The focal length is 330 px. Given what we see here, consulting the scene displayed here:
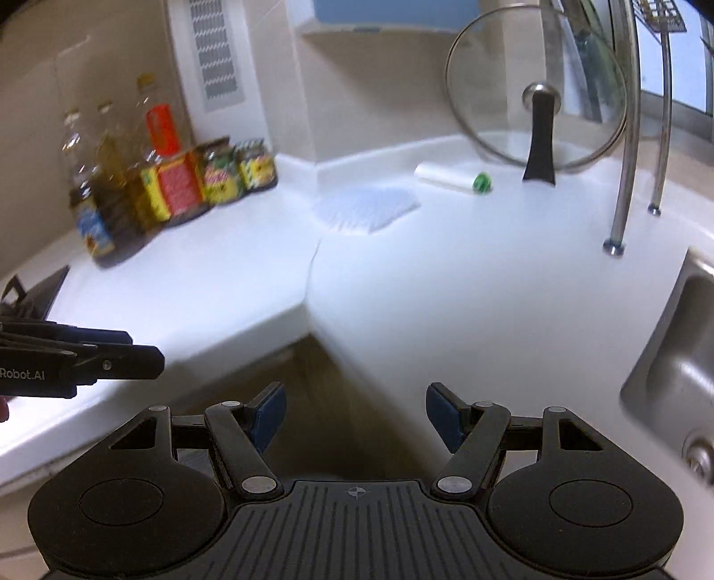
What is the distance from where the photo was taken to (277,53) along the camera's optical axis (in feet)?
1.29

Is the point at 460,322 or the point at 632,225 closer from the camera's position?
the point at 460,322

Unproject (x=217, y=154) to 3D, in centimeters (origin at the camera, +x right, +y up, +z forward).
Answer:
(-24.2, 27.2, 50.5)

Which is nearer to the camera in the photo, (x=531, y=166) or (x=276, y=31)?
(x=276, y=31)

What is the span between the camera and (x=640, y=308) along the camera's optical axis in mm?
222

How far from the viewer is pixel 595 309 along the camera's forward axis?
0.23m

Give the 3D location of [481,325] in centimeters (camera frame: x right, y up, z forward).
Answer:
(9.6, -1.2, 24.0)

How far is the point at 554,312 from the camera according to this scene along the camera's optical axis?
23.9 cm

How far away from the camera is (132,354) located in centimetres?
14.8

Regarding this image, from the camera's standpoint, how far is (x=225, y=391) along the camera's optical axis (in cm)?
32.0

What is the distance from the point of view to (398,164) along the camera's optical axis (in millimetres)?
509

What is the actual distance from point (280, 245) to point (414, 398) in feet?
0.87

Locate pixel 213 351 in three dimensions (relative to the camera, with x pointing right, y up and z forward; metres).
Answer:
(-0.122, -0.037, 0.267)

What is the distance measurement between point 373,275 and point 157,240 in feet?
1.34

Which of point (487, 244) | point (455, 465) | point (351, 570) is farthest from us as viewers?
point (487, 244)

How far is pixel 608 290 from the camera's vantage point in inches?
9.75

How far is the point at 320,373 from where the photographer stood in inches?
14.76

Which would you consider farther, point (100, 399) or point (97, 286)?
point (97, 286)

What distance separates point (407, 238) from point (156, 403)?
1.013ft

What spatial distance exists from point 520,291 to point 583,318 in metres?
0.06

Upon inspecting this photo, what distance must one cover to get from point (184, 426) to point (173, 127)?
22.19 inches

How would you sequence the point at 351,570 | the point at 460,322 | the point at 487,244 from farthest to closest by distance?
the point at 487,244, the point at 460,322, the point at 351,570

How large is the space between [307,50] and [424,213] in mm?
285
